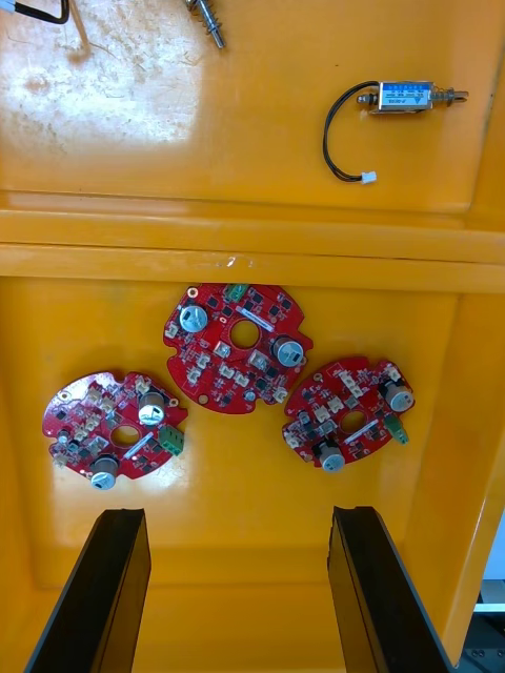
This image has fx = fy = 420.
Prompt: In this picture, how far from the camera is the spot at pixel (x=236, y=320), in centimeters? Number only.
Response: 26.2

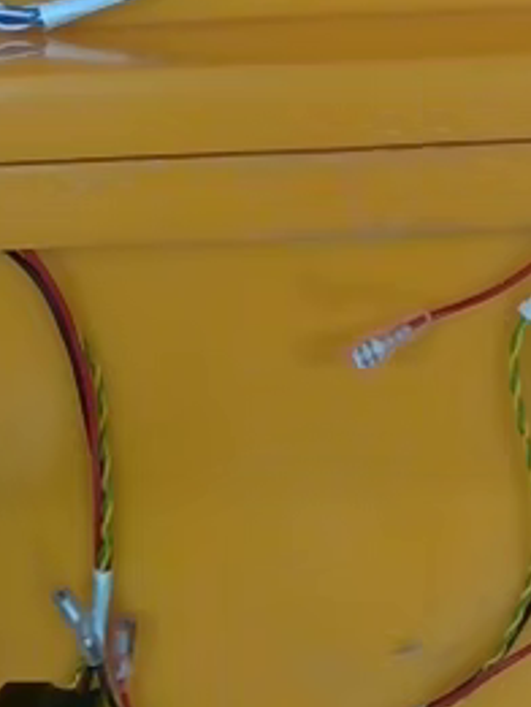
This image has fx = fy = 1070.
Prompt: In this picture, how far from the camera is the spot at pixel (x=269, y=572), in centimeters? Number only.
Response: 28.7

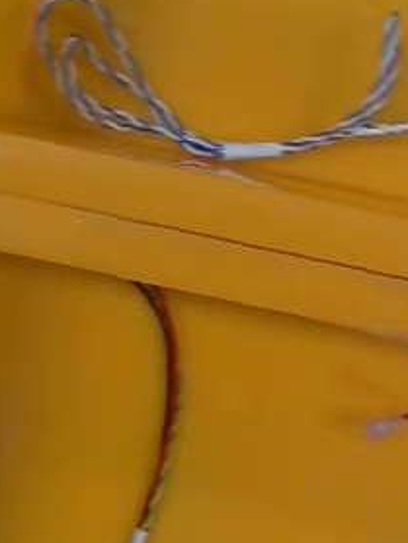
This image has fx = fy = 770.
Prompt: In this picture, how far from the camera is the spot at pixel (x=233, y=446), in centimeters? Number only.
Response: 27.6

